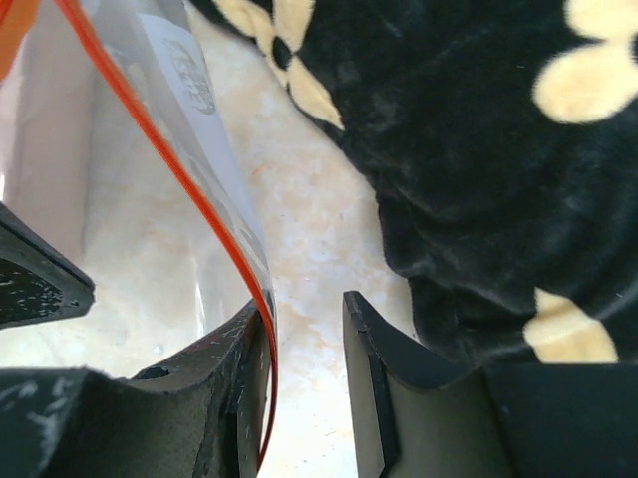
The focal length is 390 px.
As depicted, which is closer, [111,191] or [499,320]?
[499,320]

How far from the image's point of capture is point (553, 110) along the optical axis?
0.211 metres

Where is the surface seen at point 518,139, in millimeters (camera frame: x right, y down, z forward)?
(115, -59, 223)

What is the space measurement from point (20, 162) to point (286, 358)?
24.7cm

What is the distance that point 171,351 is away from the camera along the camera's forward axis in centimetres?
34.6

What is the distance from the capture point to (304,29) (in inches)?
11.74

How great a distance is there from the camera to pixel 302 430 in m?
0.349

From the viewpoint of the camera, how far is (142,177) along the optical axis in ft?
1.196

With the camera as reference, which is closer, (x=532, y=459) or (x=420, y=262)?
(x=532, y=459)

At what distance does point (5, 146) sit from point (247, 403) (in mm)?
221

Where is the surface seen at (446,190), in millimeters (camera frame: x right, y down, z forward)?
(87, -35, 266)

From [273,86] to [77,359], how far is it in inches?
12.30

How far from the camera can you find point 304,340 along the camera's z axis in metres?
0.360

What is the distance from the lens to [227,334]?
0.323 feet

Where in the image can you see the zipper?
[189, 184]

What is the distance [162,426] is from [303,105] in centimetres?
33.7

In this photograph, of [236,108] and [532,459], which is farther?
[236,108]

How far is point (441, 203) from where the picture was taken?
0.273 metres
